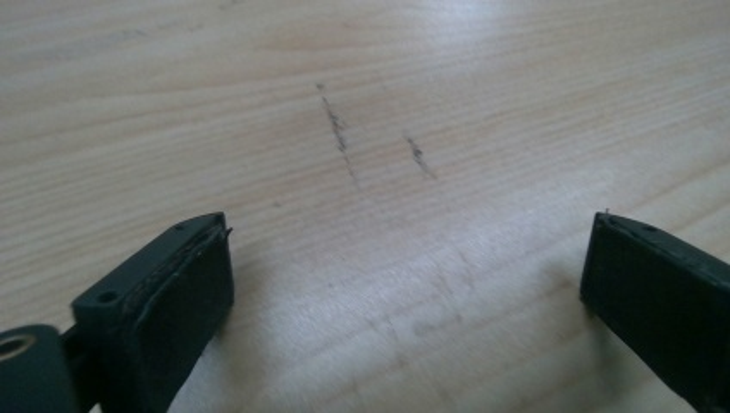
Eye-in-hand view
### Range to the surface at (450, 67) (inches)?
5.2 inches.

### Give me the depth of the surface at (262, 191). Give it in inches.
4.4 inches.

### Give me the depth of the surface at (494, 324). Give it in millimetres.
94 millimetres.

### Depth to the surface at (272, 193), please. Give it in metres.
0.111 metres.

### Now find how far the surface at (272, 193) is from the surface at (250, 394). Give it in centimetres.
5.4 centimetres.

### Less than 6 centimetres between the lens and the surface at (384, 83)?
No.

